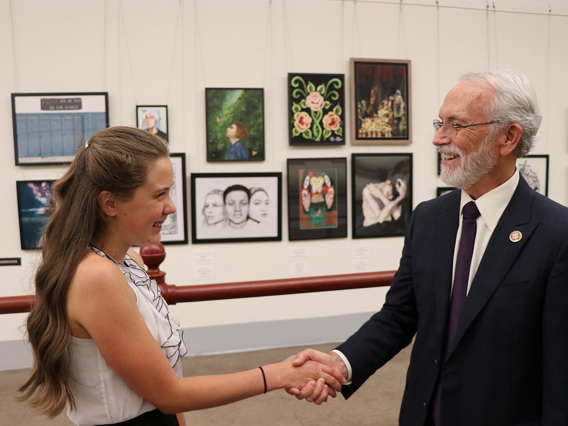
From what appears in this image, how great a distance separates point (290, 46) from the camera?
553 cm

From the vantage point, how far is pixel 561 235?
1.65 metres

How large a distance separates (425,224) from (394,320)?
18.1 inches

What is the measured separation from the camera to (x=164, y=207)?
5.72ft

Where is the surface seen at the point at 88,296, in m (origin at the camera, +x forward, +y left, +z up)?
(1.56, 0.56, -0.24)

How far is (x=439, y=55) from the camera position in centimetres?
591

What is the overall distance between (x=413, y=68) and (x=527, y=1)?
63.3 inches

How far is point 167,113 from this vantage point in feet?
17.5

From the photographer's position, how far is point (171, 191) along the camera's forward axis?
5.31 metres

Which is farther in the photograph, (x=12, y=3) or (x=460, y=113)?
(x=12, y=3)

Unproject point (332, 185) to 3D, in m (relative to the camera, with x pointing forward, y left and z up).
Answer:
(5.70, -0.51, 0.29)

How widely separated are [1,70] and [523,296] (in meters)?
5.04

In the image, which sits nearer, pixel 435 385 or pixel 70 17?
pixel 435 385

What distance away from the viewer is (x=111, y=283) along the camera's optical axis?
1.56m

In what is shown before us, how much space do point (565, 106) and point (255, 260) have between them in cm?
411

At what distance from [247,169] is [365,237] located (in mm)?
1474

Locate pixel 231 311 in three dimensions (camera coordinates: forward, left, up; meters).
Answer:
(5.64, 0.55, -1.02)

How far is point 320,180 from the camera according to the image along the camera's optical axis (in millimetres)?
5649

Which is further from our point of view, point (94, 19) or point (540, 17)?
point (540, 17)

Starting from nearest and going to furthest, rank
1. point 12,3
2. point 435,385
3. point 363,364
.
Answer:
1. point 435,385
2. point 363,364
3. point 12,3

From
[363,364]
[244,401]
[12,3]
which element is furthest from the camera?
[12,3]

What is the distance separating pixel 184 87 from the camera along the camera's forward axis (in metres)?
5.35

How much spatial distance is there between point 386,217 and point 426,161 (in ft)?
2.54
